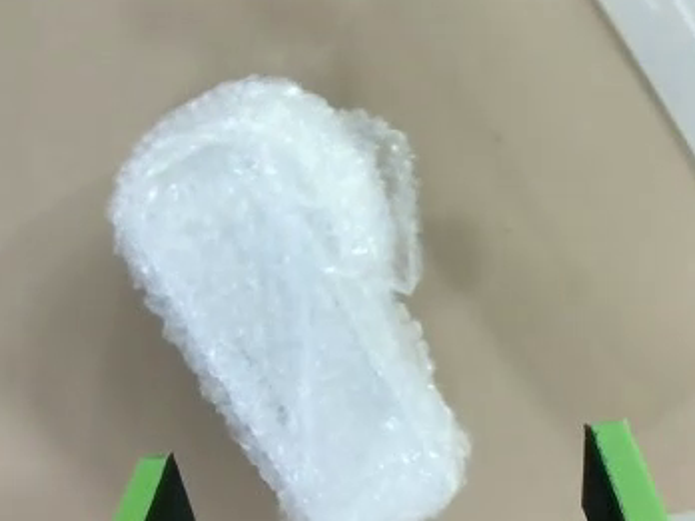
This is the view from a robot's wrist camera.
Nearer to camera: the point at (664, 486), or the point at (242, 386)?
The point at (242, 386) sits closer.

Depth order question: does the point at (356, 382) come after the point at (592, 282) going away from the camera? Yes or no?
no

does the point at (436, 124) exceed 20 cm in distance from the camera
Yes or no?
yes

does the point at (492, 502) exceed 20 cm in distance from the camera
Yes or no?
yes

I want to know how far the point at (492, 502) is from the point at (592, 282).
Approximately 11.0 cm.

